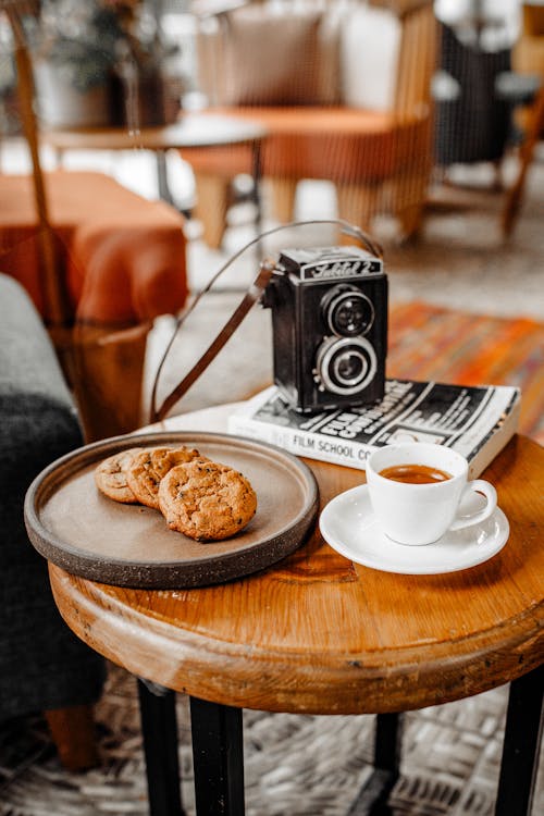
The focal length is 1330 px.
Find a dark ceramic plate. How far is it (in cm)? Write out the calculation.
Pixel: (147, 532)
Opposite edges: (27, 526), (317, 508)
Apparent span = √((317 - 27)² + (526 - 508)²) = 291 px
Actual span ≈ 20.6 cm
Distance from the camera = focal length × actual span / apparent span = 1330 × 20.6 / 291 = 94.2 cm
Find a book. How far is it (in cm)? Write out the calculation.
Pixel: (387, 421)
Opposite edges: (229, 428), (518, 417)
Apparent span = √((518 - 229)² + (428 - 417)²) = 289 px
Actual span ≈ 23.6 cm
Distance from the camera = focal length × actual span / apparent span = 1330 × 23.6 / 289 = 108.6 cm
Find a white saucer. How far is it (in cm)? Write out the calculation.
Pixel: (402, 558)
Opposite edges: (321, 528), (497, 552)
Apparent span = √((497 - 321)² + (552 - 528)²) = 178 px
Actual span ≈ 12.5 cm
Distance from the camera = focal length × actual span / apparent span = 1330 × 12.5 / 178 = 93.4 cm
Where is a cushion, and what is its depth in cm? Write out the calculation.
Pixel: (270, 58)
Opposite edges: (199, 59), (336, 56)
Apparent span = √((336 - 199)² + (59 - 56)²) = 137 px
Actual span ≈ 36.2 cm
Distance from the camera = focal length × actual span / apparent span = 1330 × 36.2 / 137 = 351.4 cm
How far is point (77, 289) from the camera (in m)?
1.82
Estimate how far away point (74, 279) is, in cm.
182.0
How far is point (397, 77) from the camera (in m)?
3.15
